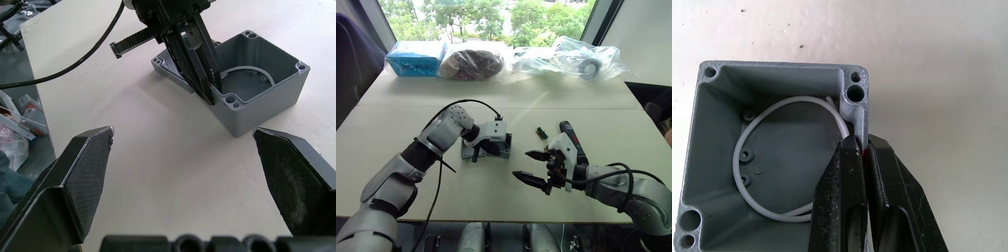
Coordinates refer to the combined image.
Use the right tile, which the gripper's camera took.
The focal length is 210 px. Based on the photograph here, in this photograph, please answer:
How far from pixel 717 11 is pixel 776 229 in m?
0.141

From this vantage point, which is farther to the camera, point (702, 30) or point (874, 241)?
point (702, 30)

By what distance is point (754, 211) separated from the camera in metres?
0.107

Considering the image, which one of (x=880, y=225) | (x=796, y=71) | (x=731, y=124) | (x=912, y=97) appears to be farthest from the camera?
(x=912, y=97)

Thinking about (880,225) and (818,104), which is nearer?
(880,225)

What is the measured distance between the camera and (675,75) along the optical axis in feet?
0.418

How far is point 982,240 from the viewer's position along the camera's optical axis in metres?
0.115

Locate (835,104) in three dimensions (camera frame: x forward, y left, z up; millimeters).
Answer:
(116, 3, 12)

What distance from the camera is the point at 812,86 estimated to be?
0.100 m

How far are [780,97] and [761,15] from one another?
65 millimetres

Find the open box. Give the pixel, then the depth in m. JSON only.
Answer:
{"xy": [776, 152], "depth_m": 0.114}

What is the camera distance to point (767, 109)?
0.113 meters

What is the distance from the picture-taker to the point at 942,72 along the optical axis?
5.17 inches

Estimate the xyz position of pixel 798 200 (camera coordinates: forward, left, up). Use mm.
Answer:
(110, 22, -40)

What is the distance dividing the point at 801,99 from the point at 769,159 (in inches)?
1.46

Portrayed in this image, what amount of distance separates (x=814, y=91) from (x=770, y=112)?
0.091ft

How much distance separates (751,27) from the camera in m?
0.135

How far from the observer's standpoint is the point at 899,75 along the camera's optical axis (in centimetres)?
13.1
